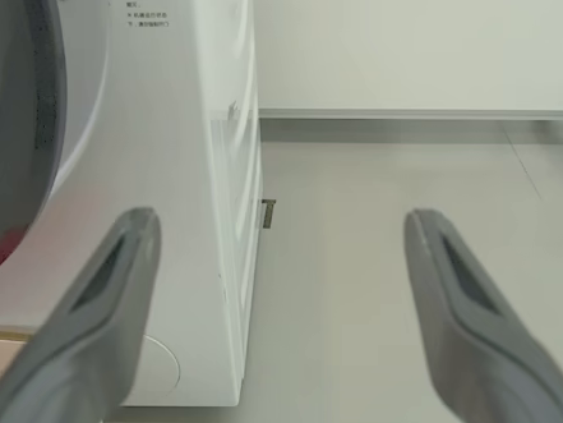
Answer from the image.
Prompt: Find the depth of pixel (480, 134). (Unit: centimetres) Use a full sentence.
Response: In this image, the depth of pixel (480, 134) is roughly 123.1 centimeters.

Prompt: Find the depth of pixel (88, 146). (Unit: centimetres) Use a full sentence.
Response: In this image, the depth of pixel (88, 146) is roughly 47.2 centimeters.

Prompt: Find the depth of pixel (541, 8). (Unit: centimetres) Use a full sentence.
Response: In this image, the depth of pixel (541, 8) is roughly 101.9 centimeters.

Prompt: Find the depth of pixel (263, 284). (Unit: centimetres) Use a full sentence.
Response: In this image, the depth of pixel (263, 284) is roughly 85.9 centimeters.

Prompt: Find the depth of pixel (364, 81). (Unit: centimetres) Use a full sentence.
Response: In this image, the depth of pixel (364, 81) is roughly 110.6 centimeters.

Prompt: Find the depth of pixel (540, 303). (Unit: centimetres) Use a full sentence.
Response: In this image, the depth of pixel (540, 303) is roughly 80.5 centimeters.

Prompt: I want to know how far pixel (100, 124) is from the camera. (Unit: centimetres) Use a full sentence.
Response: The camera's distance to pixel (100, 124) comes out to 46.3 centimeters.

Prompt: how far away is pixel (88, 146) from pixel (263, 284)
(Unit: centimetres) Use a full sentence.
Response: A string stretched from pixel (263, 284) to pixel (88, 146) would measure 43.3 centimeters.

